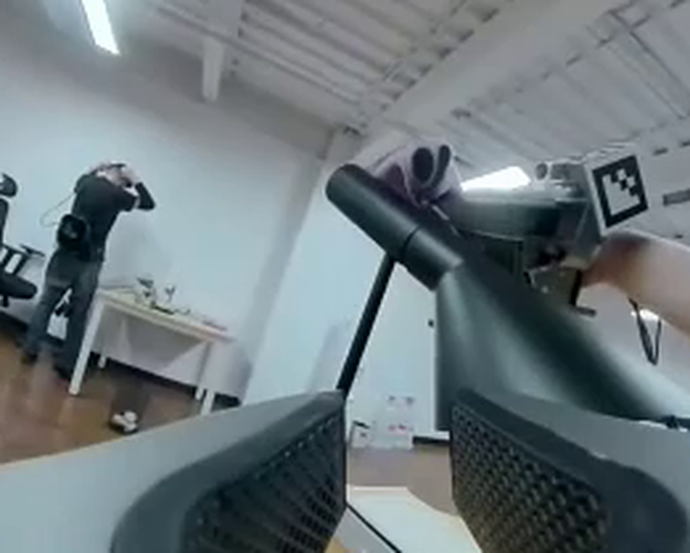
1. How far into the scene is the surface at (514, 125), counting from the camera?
286 centimetres
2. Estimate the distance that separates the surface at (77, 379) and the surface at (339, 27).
297 centimetres
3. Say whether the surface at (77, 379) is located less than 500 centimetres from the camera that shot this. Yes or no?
Yes
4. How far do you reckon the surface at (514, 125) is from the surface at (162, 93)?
315 centimetres
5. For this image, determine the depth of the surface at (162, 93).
332 centimetres
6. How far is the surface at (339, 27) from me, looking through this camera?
244 centimetres
